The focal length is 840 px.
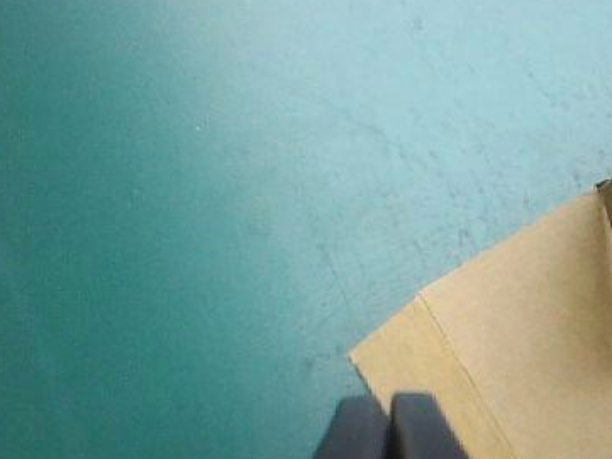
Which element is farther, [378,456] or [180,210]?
[180,210]

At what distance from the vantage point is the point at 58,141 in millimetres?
469

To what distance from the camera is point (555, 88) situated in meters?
0.459

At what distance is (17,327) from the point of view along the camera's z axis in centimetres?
43.3

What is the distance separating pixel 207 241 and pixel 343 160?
0.085 meters

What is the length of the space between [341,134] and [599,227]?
0.146 metres

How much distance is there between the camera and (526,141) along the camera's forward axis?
450 mm

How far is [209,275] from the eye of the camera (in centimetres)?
43.5

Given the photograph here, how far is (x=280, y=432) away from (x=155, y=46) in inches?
9.04

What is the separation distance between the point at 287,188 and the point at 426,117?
8.7cm

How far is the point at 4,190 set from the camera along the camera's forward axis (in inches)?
18.12

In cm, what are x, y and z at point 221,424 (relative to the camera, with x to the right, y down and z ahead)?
(-4.0, 9.4, 40.7)

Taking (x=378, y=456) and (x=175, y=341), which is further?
(x=175, y=341)

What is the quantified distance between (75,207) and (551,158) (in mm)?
255

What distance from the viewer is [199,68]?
1.571 feet

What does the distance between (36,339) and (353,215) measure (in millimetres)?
170

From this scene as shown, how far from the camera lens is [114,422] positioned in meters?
0.412

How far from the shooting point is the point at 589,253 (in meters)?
0.406

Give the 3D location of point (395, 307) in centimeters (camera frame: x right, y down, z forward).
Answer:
(4.6, 4.0, 42.4)

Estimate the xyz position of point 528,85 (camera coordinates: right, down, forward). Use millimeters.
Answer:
(124, -81, 461)

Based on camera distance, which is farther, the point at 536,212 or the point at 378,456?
the point at 536,212
